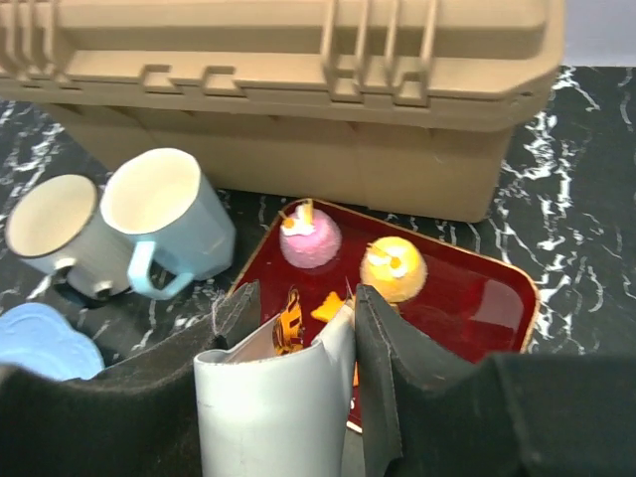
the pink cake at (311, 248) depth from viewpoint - 38.4 centimeters
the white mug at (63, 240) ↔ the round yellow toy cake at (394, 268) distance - 27.1 centimeters
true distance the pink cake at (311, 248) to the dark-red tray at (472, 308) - 14.5 centimeters
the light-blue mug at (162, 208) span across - 7.4 centimeters
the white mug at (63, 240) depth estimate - 35.0 centimeters
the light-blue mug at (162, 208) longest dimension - 11.5 centimeters
